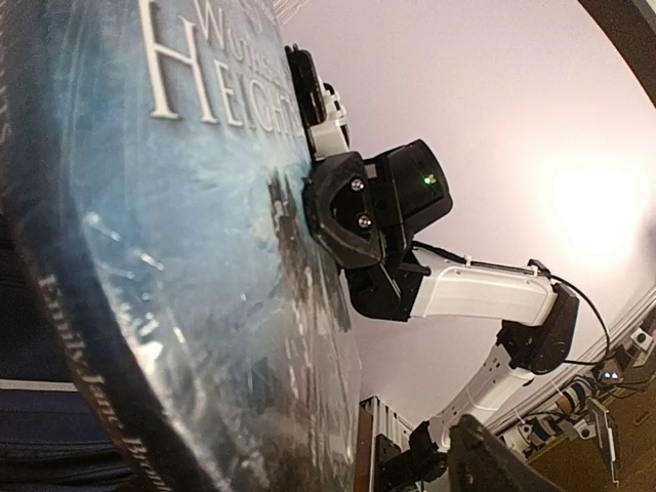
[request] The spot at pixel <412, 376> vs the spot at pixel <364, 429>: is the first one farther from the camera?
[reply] Yep
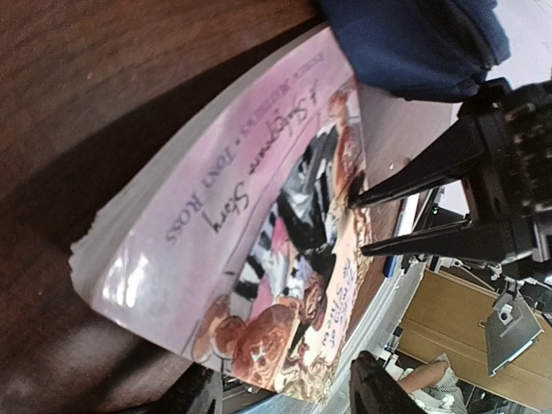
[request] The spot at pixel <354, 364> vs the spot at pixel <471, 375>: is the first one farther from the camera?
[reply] Nope
